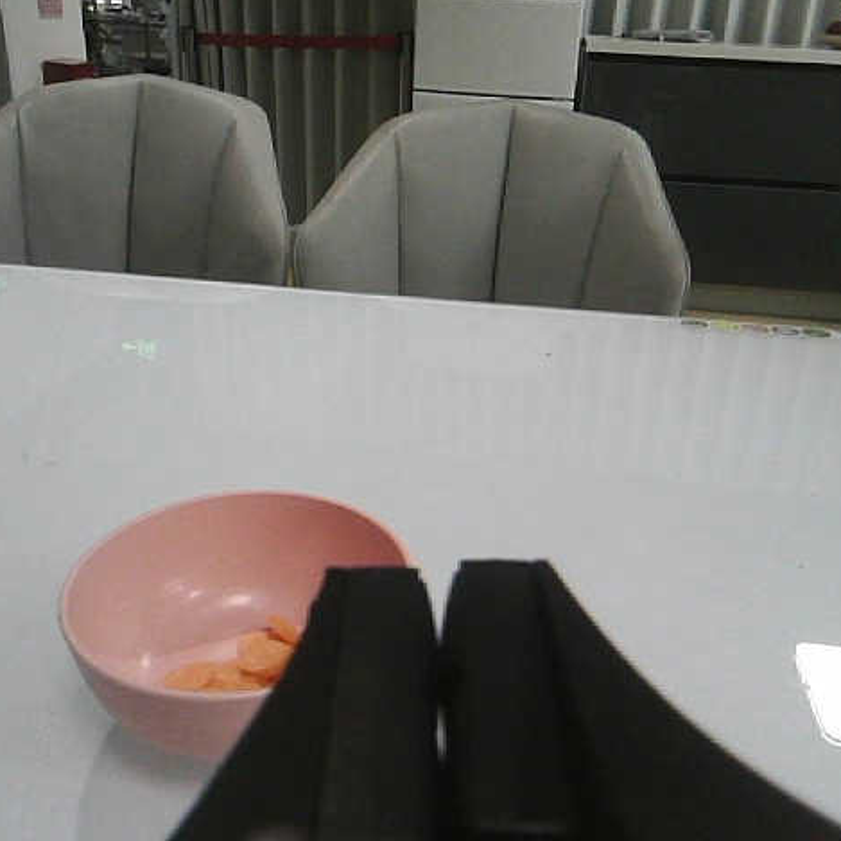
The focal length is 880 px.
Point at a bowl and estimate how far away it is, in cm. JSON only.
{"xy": [173, 589], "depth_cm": 38.6}
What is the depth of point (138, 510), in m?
0.50
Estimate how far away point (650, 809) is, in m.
0.07
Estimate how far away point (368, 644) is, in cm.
9.5
